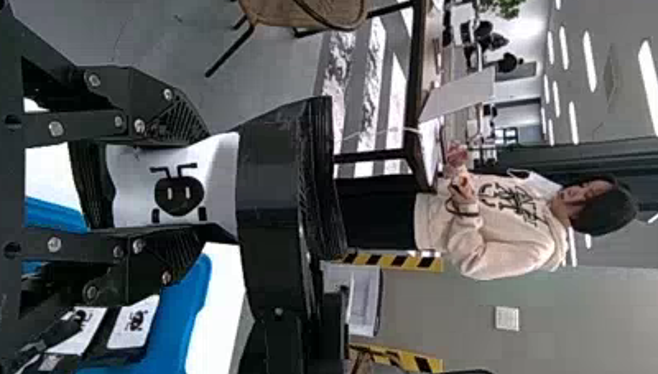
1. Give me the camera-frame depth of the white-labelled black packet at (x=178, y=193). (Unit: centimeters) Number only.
14.7
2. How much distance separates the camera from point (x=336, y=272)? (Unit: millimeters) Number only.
2525
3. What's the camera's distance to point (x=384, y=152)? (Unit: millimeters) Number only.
1290
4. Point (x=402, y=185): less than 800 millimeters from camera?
no
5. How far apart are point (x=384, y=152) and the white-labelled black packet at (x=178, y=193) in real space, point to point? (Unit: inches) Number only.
46.5
